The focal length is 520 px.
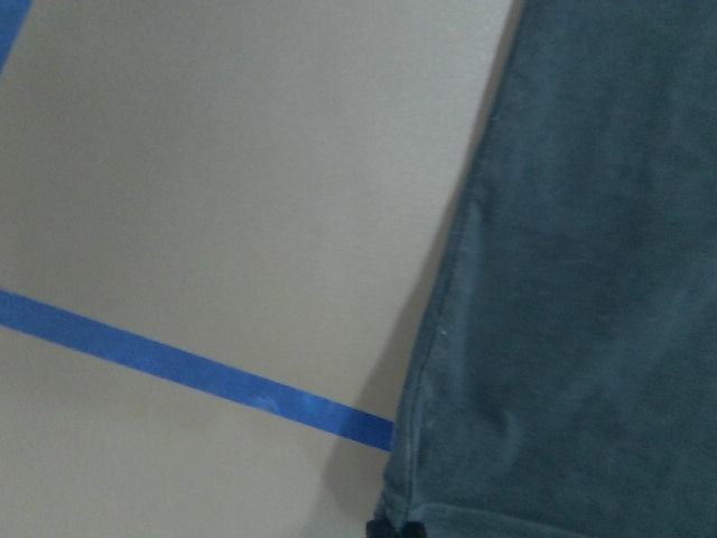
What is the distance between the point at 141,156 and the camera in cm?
16.4

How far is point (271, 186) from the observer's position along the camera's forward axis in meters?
0.173

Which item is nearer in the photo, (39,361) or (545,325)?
(39,361)

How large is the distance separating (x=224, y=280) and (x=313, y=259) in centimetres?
3.0

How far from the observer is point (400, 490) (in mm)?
174

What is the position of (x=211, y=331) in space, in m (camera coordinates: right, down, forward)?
(-0.048, 0.019, 0.171)

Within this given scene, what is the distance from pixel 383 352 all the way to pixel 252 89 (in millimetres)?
99

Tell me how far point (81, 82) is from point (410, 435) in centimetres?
15.5

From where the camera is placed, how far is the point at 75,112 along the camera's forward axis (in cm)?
16.0

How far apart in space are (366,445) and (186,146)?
0.385ft

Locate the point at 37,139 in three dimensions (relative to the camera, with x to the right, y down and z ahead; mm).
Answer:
(-98, -40, 158)

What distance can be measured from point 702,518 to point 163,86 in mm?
247

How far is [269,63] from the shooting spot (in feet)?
0.563

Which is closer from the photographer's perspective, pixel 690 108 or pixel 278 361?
pixel 278 361

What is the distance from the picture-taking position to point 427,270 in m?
0.186

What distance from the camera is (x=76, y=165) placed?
0.161 metres

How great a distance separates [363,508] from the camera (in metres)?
0.181

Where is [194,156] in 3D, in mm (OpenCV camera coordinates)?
(-53, -37, 168)

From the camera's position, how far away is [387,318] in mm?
183

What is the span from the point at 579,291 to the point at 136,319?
15.6 centimetres

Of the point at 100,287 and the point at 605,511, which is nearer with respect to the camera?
the point at 100,287
